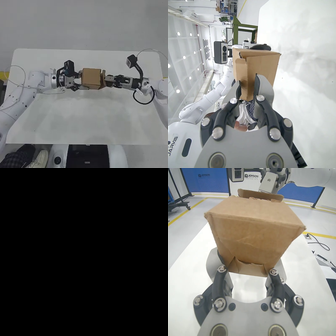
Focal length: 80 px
Input: how far apart point <264, 271> and the blue wall panel @ <204, 175>
(A) 5.17 metres (B) 3.54 metres
Output: B
Input: Point <182, 228> nearer to the lens than the white panel @ <251, 175>?
(A) No (B) Yes
Output: B
Input: Work out how far the blue wall panel @ <204, 175> is from the camera's viewpoint.
(A) 1.16 metres (B) 2.16 metres
Output: B
Input: Which is nearer to us in this shot, point <291, 255> or point <324, 222>?
(A) point <291, 255> (B) point <324, 222>
Output: A
Input: In terms of distance to the camera, which is greater: point <321, 194> or point <207, 242>?
(A) point <321, 194> (B) point <207, 242>
Output: A
Input: Report the point-to-point distance between the white panel @ <251, 175> and point <294, 273>.
(A) 2.97 metres (B) 4.95 metres (C) 1.79 metres
Output: A
